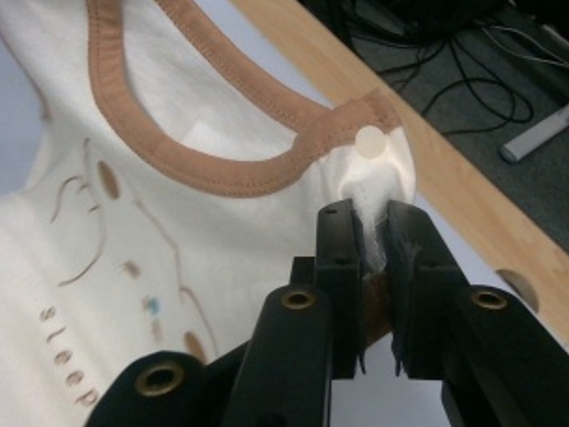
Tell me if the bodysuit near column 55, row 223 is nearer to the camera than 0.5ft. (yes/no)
No.
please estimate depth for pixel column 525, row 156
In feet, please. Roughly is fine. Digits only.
4
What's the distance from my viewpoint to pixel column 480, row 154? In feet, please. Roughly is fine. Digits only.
4
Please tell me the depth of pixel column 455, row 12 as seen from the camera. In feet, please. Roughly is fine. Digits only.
5
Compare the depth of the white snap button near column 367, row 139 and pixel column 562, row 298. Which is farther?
pixel column 562, row 298
